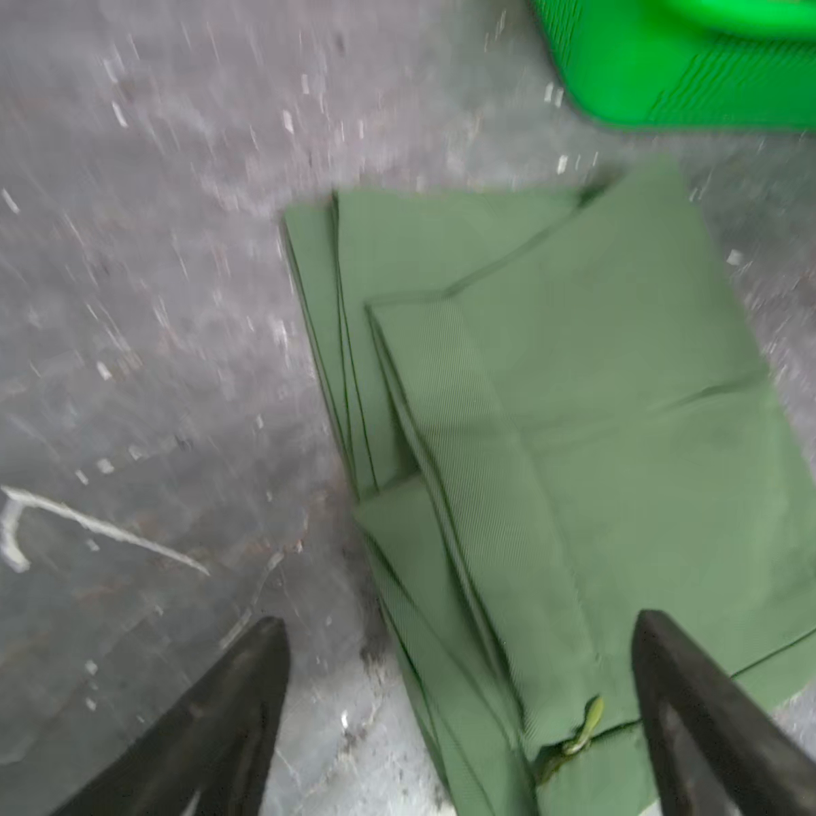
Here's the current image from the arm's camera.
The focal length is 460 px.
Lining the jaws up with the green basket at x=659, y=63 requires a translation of 10.4 centimeters to the right and 12.2 centimeters up.
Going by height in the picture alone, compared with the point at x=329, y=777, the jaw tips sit higher.
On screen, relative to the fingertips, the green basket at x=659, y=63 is higher.
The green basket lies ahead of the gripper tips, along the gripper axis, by 22.2 centimeters.
